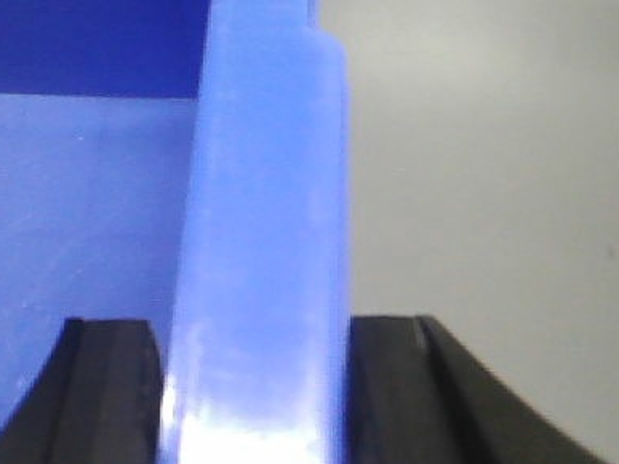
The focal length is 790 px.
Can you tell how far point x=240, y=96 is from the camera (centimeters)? 11.6 cm.
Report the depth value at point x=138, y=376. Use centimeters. 9.9 cm.
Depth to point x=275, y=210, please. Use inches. 4.2 in.
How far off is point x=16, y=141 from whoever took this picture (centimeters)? 30.7 cm.
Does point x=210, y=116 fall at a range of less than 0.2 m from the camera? Yes.
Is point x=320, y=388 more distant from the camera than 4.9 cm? Yes.
